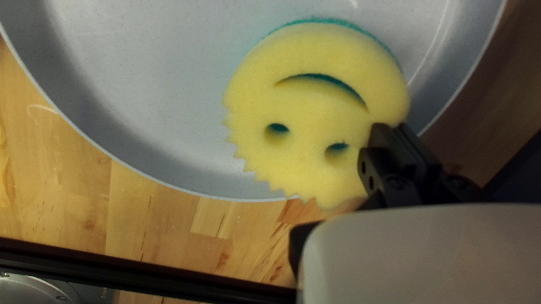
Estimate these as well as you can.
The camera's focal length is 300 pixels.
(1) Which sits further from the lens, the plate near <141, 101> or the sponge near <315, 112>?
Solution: plate
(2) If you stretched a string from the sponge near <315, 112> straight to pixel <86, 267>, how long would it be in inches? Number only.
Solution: 10.3
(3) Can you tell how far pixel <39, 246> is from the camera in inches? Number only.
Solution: 10.9
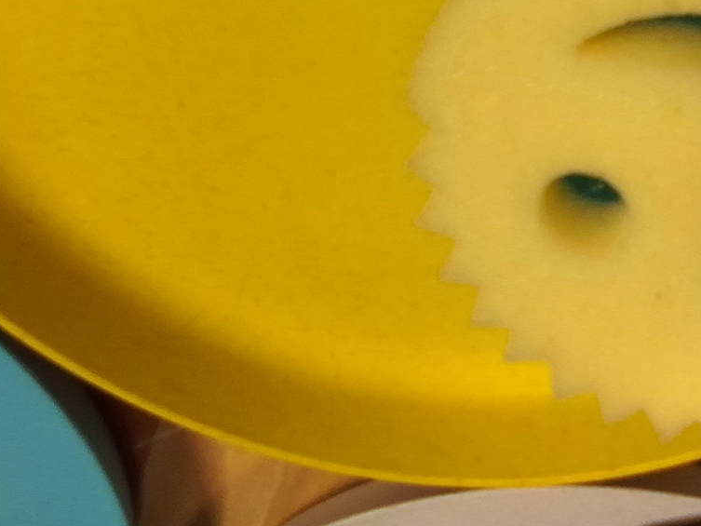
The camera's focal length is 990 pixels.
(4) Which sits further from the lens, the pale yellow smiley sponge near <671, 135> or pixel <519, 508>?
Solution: pixel <519, 508>
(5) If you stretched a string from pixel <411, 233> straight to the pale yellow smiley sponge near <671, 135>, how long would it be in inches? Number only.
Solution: 3.3
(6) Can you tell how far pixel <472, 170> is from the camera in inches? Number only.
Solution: 6.6
